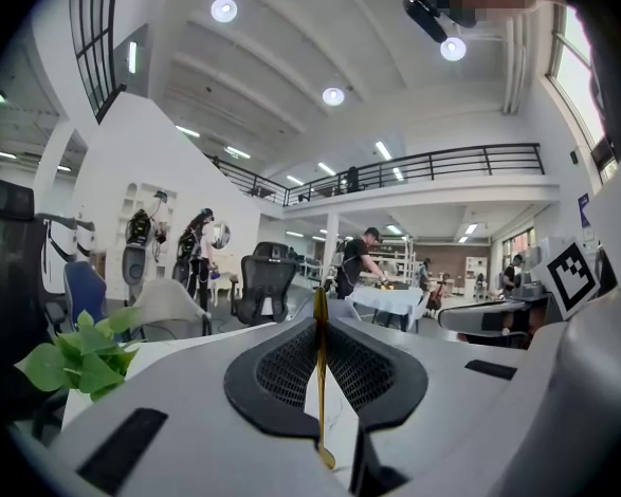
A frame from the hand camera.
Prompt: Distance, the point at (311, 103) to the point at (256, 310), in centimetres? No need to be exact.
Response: 598 centimetres

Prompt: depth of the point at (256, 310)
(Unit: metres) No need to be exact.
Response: 1.34 metres

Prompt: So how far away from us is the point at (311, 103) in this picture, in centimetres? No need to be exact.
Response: 408 centimetres

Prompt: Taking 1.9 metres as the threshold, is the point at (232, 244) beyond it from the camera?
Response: yes

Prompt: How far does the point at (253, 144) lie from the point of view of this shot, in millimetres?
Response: 5767 millimetres

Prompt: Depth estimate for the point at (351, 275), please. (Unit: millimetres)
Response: 2071 millimetres

